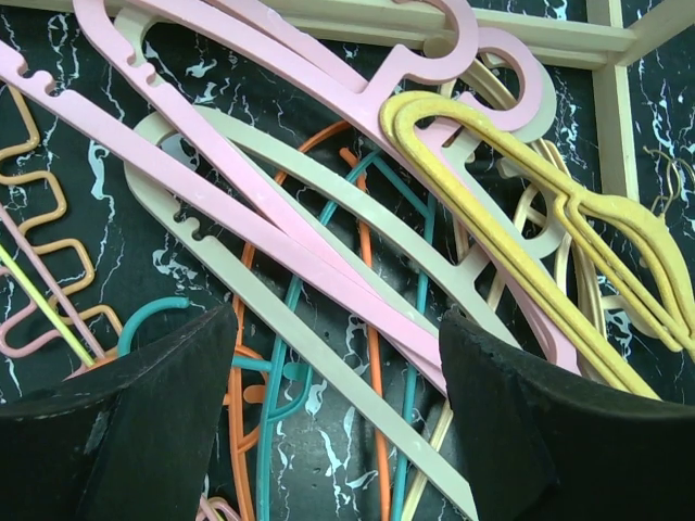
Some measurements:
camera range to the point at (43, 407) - 6.2 centimetres
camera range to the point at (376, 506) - 29.2 centimetres
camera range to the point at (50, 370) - 25.9 centimetres
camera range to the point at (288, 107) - 31.3 centimetres
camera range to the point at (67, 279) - 26.7 centimetres
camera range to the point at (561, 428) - 6.5 centimetres
